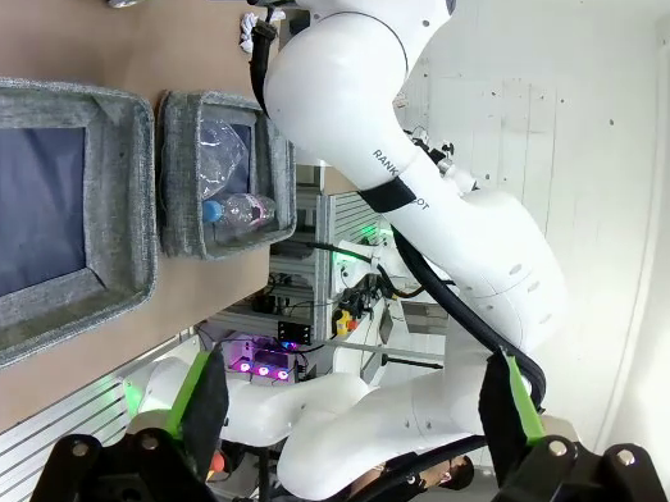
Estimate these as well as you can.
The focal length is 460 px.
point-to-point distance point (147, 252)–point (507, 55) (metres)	3.3
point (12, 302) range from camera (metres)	0.4
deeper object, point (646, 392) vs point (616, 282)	point (616, 282)
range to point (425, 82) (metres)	3.3
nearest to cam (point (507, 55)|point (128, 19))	point (128, 19)
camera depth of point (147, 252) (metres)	0.5
